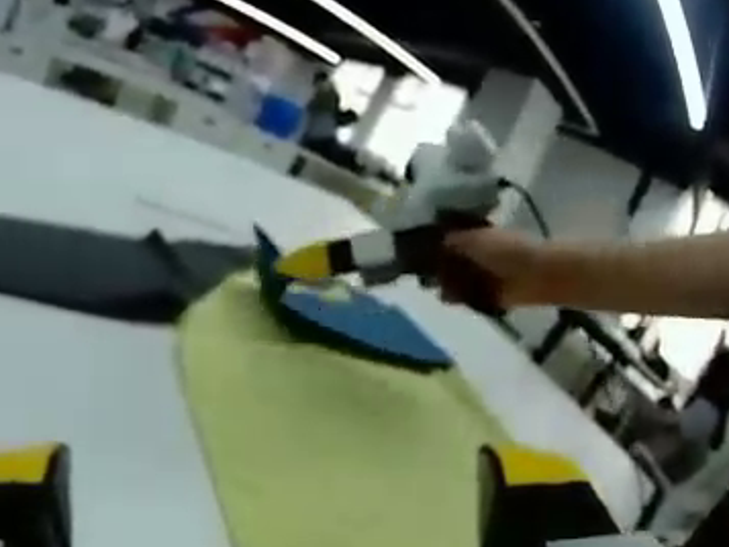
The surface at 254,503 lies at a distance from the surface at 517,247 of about 10.3 inches.
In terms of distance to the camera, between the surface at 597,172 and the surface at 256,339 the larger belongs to the surface at 597,172.
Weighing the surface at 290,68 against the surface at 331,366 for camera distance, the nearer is the surface at 331,366.
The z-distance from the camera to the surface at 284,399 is 11.3 inches.
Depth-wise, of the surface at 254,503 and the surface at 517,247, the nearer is the surface at 254,503.
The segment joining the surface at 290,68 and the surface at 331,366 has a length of 247.4 inches.
